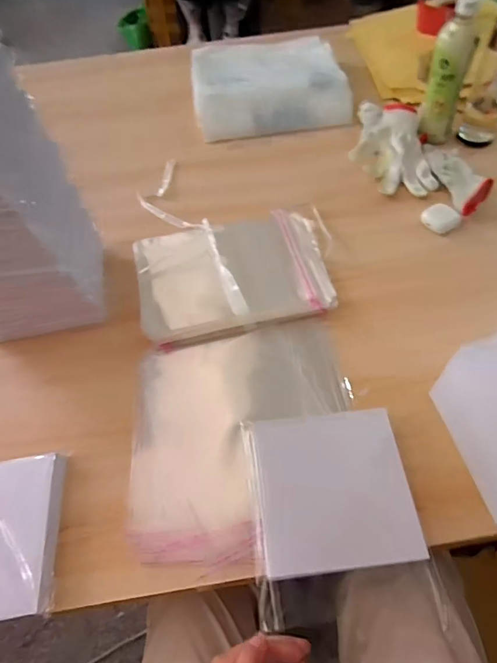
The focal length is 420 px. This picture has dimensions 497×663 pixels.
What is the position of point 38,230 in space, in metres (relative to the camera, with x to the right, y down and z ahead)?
(-0.227, -0.109, 0.463)

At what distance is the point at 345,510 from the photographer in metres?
0.41

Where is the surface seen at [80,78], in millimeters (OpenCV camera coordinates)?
(-309, -468, 788)

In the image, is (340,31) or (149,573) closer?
(149,573)

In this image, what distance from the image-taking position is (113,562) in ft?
1.40

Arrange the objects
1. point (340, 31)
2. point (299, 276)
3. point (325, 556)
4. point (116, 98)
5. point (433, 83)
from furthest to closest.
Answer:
point (340, 31)
point (116, 98)
point (433, 83)
point (299, 276)
point (325, 556)

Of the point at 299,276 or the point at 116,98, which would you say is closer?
the point at 299,276

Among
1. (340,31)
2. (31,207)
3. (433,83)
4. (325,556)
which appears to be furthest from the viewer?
(340,31)

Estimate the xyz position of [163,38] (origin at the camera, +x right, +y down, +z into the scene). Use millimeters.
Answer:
(-472, -1627, 2363)

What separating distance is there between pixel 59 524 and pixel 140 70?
0.83 metres

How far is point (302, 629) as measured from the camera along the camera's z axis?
1014 mm

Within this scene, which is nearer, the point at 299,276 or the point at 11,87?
the point at 11,87

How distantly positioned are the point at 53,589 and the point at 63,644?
34.54 inches

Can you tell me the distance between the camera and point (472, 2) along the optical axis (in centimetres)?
62.3

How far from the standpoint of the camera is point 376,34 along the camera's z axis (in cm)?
101.4

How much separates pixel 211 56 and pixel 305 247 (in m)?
0.57

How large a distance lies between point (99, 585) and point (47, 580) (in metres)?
0.05

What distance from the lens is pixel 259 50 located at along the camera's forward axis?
0.93 m

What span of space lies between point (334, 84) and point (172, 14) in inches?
72.31

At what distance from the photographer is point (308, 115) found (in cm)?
82.2

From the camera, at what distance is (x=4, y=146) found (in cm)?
41.9

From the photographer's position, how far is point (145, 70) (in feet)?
2.83

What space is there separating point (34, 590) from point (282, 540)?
23.5cm
